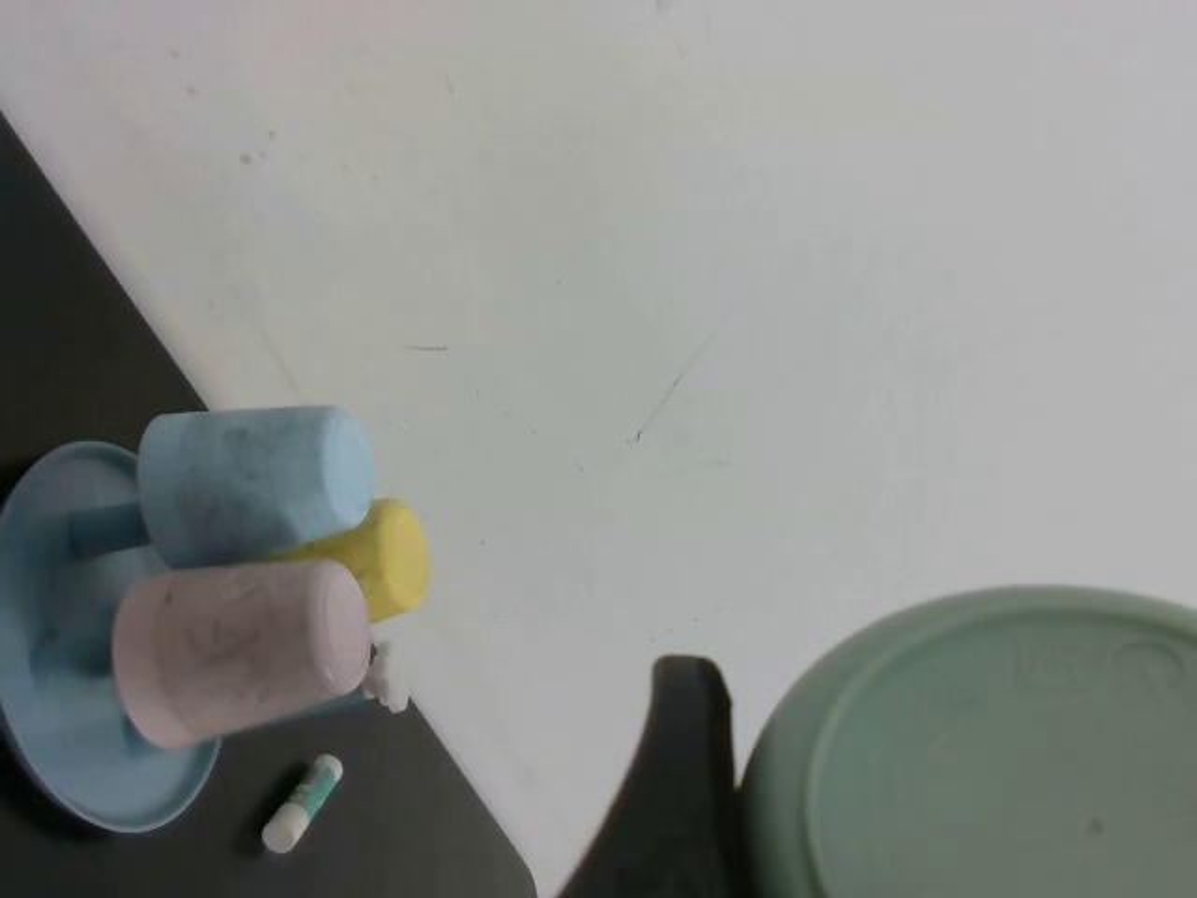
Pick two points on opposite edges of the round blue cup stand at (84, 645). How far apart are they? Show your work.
Real size: about 19.9 cm
Opposite edges: (33, 466), (138, 831)
Size in the image = sqrt((138 - 33)^2 + (831 - 466)^2) = 380 px
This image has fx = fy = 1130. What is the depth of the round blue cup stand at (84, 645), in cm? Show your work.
Distance = focal length * real size / size in the image = 1130 * 19.9 / 380 = 59.2 cm
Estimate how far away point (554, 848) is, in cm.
108.8
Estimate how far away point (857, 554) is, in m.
0.84
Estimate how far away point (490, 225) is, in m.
0.70
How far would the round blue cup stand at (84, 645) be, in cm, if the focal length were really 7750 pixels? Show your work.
Distance = focal length * real size / size in the image = 7750 * 19.9 / 380 = 405.9 cm
